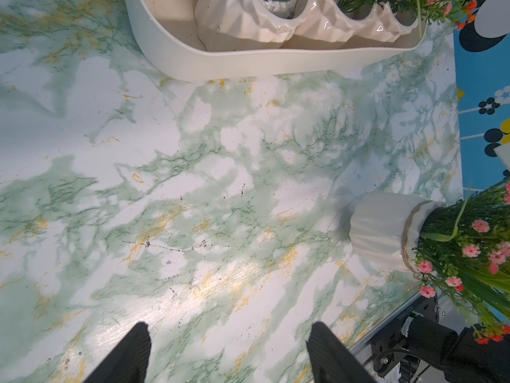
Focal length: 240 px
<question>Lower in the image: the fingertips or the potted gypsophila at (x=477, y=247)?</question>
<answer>The fingertips are lower in the image.</answer>
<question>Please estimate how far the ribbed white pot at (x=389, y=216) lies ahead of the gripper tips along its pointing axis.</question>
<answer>Close to 198mm.</answer>
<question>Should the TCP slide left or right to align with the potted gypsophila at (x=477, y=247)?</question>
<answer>Hmm, right.</answer>
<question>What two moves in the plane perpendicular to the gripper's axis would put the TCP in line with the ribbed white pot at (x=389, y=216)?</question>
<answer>To center the ribbed white pot at (x=389, y=216) on the tool axis, the gripper moves 210mm to the right and 65mm down.</answer>
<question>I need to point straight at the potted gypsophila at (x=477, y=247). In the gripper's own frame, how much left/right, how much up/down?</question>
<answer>Move the gripper 231mm to the right and 46mm down.</answer>
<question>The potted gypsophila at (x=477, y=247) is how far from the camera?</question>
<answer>It's 216mm away.</answer>
